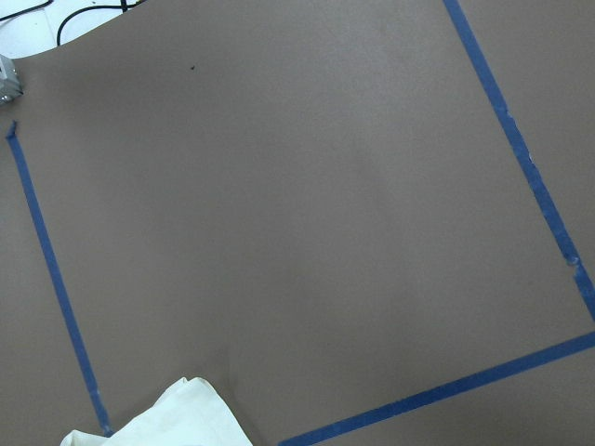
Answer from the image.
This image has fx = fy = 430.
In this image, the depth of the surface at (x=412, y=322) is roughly 32.8 cm.
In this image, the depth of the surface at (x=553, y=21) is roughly 32.7 cm.
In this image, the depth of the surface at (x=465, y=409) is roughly 31.7 cm.
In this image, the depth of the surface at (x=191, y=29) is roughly 38.2 cm.
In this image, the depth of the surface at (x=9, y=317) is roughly 39.1 cm.
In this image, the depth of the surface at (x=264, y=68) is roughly 36.6 cm.
